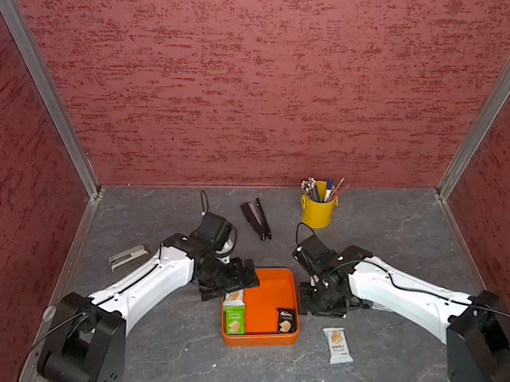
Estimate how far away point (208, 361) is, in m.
0.872
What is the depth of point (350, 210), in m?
1.185
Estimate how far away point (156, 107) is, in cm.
103.0
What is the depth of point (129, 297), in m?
0.508
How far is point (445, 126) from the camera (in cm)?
108.8
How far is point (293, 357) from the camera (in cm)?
88.2
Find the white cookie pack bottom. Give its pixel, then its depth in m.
(340, 352), 0.876 m
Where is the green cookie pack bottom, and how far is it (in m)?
(235, 315), 0.912 m
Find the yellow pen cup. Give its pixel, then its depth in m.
(317, 215), 1.113 m
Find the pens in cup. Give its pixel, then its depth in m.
(325, 190), 1.096 m
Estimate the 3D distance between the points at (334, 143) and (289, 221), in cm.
27.8
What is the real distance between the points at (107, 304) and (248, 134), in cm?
74.5
